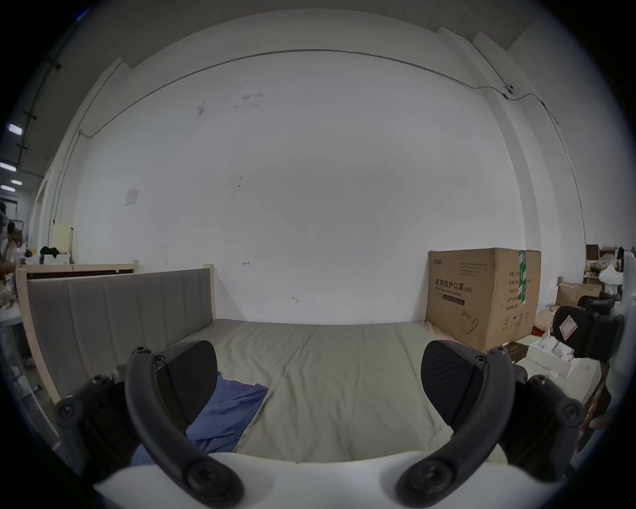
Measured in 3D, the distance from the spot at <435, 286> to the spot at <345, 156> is one hundred ten centimetres.
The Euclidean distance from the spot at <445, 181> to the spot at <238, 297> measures one hundred seventy-nine centimetres.
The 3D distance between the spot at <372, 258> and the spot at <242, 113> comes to one hundred fifty-nine centimetres.
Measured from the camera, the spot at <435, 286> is one hundred eleven centimetres away.
